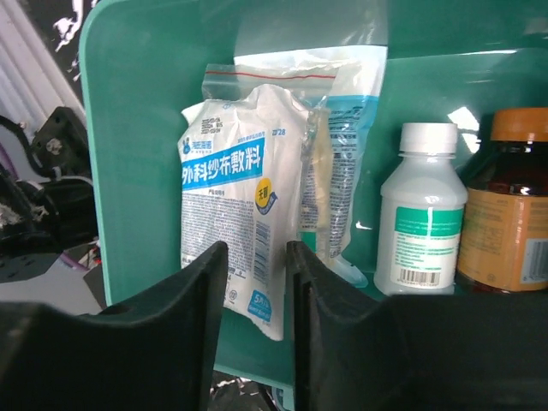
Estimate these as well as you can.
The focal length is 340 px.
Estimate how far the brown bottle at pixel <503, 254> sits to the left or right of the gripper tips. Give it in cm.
Right by 12.2 cm
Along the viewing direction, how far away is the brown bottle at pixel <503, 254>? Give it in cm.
16.5 cm
